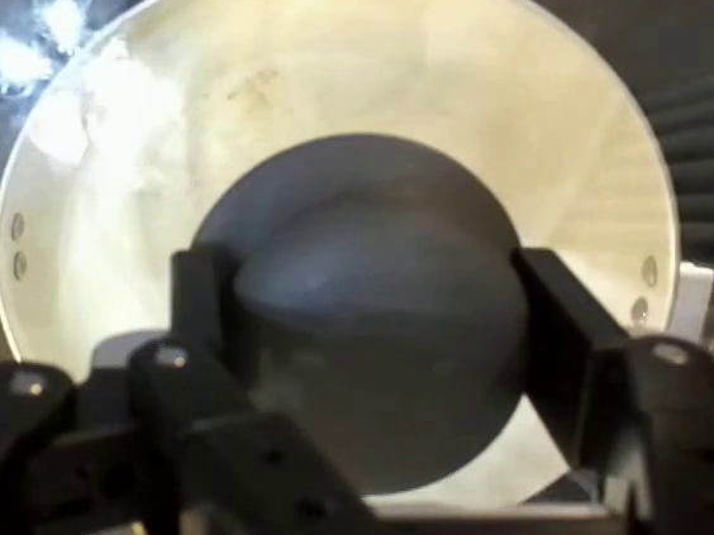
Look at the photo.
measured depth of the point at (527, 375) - 6.5 in
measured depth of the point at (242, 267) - 6.0 in
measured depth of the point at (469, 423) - 6.2 in
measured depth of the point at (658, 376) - 5.1 in
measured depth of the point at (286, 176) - 6.4 in
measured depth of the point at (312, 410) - 6.0 in
